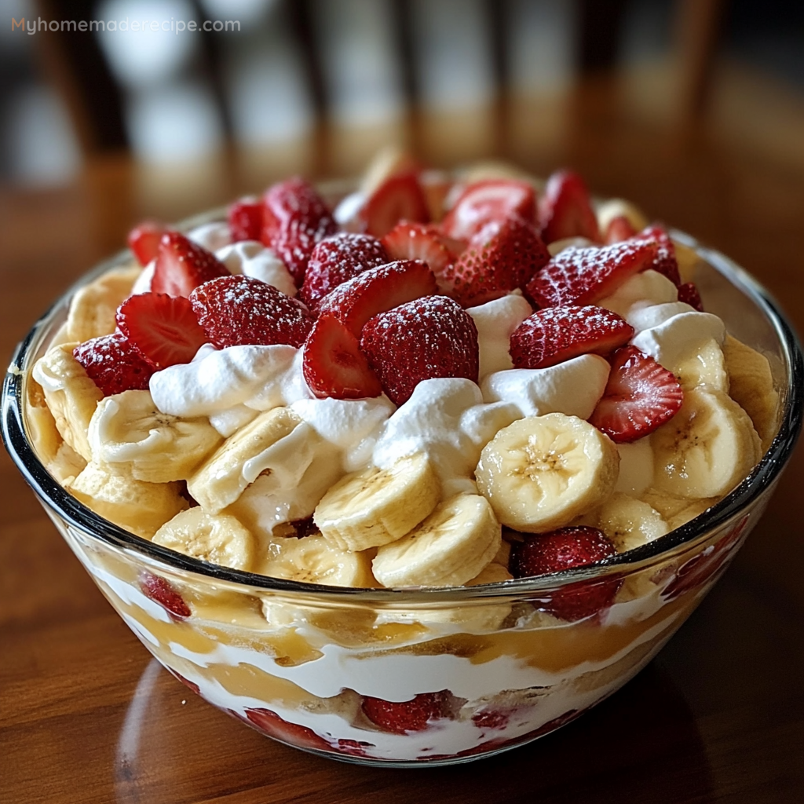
Operator: Length of the sliced strawberry at (590, 273) (longest side)? Reply in plain English.
Robot: The true length of the sliced strawberry at (590, 273), not its pixel size, is 3.6 centimeters.
Operator: Report the point-to-point distance between the banana slice at (547, 471) and the layered dessert at (403, 451). Reply in plain English.
Robot: The estimated distance from the layered dessert at (403, 451) to the banana slice at (547, 471) is 3.5 centimeters.
Operator: Is it the sliced strawberry at (590, 273) or the banana slice at (547, 471) that's farther from the camera? Reply in plain English.
Robot: Looking at the sliced strawberry at (590, 273) and the banana slice at (547, 471), the one further back is the sliced strawberry.
Operator: how wide would u say the layered dessert is
Reply in plain English.
Robot: Measured across, the layered dessert comes to 17.6 centimeters.
Operator: How wide is the banana slice at (547, 471), so I know how far to open the claw? Reply in plain English.
Robot: A grasp on the banana slice at (547, 471) requires a jaw opening of about 3.3 centimeters.
